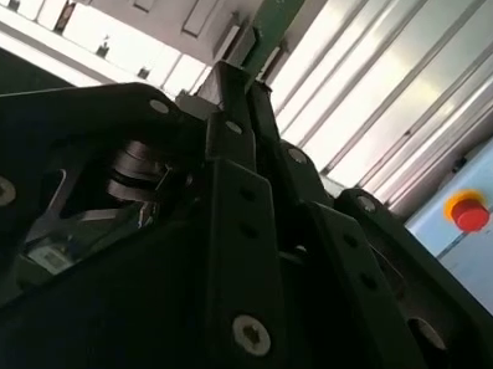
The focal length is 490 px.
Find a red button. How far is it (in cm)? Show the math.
Location: (471, 216)
Edges: (457, 203), (482, 227)
Apparent size = √((482 − 457)² + (227 − 203)²) = 35 px
Physical size ≈ 3.0 cm
Distance from the camera = focal length × physical size ÷ apparent size = 490 × 3.0 ÷ 35 = 42.0 cm
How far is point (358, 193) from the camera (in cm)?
12.5
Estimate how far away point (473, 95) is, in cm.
43.3
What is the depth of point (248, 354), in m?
0.061
